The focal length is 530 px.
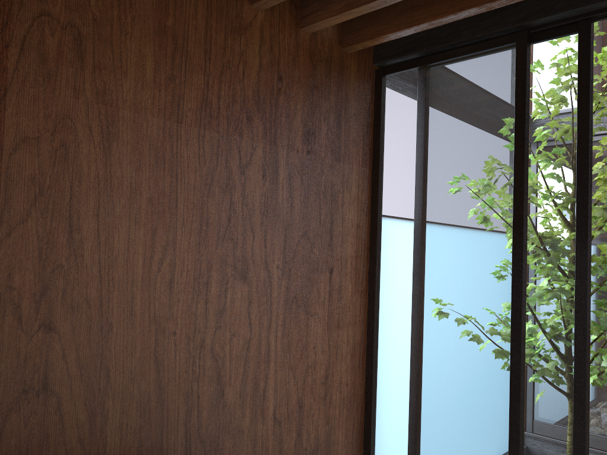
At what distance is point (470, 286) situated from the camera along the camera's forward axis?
2.28 m

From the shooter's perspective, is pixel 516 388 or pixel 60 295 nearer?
pixel 60 295

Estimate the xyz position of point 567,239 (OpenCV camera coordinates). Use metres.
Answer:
(1.00, 0.03, 2.06)

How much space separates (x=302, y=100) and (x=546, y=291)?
1288 mm

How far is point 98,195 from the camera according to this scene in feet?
5.33

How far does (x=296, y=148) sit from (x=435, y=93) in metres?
0.73

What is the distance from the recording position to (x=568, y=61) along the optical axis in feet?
6.89

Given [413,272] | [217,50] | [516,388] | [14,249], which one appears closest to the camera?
[14,249]

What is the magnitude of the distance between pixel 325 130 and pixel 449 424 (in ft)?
4.66

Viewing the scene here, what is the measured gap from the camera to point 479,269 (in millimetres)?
2253

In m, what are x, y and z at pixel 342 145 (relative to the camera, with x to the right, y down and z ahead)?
(0.14, -0.40, 2.49)

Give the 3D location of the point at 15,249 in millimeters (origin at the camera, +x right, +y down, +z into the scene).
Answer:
(-820, 53, 1454)

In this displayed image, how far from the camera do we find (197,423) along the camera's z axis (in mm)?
1885

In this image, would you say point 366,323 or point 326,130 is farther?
point 366,323

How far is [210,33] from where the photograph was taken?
1.94 meters

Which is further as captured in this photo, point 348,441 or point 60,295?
point 348,441

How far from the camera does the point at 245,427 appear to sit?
2049 mm

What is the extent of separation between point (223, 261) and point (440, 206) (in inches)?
40.8

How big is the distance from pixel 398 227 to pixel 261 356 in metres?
0.92

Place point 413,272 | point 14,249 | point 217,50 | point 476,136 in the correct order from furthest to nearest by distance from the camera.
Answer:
1. point 413,272
2. point 476,136
3. point 217,50
4. point 14,249

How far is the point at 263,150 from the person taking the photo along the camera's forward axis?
2.12 meters

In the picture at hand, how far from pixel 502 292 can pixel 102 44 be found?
5.76ft

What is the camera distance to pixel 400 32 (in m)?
2.28
